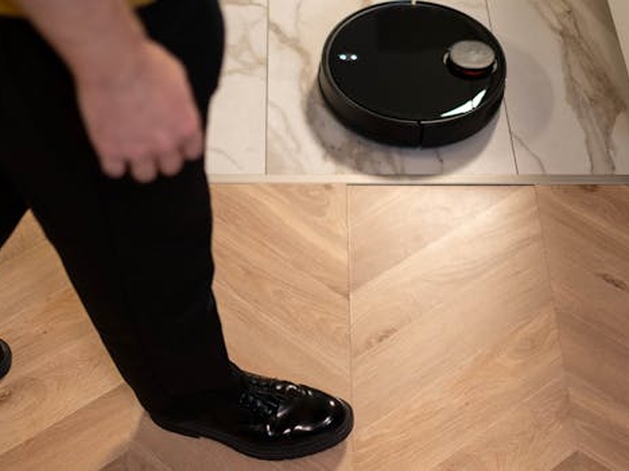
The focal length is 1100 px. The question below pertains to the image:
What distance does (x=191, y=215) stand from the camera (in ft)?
2.73

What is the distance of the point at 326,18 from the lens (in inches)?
68.7

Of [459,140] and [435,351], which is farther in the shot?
[459,140]

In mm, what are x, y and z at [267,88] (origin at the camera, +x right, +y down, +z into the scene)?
(-71, -221, 1636)

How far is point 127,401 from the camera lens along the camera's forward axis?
126cm

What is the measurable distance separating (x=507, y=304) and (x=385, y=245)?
0.57ft

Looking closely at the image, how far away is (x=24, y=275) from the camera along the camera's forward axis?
1.39 m

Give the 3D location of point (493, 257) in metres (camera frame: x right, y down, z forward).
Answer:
(0.23, 0.03, 1.42)

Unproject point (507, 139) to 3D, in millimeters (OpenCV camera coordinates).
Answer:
(274, -137, 1572)

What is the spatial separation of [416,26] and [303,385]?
656 millimetres

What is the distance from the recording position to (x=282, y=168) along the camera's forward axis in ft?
5.01

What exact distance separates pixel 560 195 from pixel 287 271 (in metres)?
0.39

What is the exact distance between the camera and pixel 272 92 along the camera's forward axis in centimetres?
163

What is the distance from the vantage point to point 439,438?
48.8 inches

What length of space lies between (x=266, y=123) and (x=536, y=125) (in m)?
0.39

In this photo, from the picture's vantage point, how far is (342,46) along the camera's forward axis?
1616 mm

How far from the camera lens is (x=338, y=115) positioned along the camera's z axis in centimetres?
158

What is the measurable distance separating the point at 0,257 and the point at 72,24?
0.86 meters

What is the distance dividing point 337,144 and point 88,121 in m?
0.93

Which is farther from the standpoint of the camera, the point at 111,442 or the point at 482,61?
the point at 482,61
